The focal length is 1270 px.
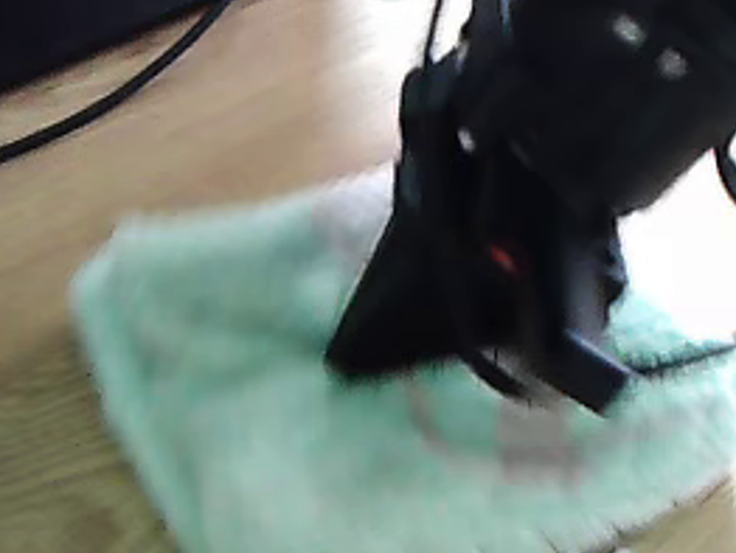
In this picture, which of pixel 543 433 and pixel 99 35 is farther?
pixel 99 35

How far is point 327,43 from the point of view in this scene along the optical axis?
0.471 metres

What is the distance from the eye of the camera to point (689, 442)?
0.322 metres

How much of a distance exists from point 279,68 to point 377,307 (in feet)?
0.501

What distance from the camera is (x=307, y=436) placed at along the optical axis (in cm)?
33.6

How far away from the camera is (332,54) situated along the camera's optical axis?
0.466m

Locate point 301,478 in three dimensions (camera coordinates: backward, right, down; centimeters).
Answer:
(-32.6, -1.7, 5.1)

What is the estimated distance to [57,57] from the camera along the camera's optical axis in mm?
461

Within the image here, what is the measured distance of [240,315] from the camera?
36.9 cm

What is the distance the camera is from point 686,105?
0.274 m

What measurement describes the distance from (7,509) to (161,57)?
18.5cm

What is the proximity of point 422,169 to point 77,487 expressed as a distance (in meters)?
0.124

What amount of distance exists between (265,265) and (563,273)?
5.13 inches

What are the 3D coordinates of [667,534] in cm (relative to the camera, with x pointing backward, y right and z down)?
(-30.6, 7.4, 6.4)

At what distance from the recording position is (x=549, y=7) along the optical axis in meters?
0.275

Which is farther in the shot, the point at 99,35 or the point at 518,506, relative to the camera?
the point at 99,35

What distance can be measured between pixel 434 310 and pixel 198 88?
0.164m

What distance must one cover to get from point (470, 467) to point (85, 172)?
0.174 metres

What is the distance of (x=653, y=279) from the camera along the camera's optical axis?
37.4 centimetres

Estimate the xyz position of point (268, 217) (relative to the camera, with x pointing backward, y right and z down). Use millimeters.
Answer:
(-390, -29, -18)
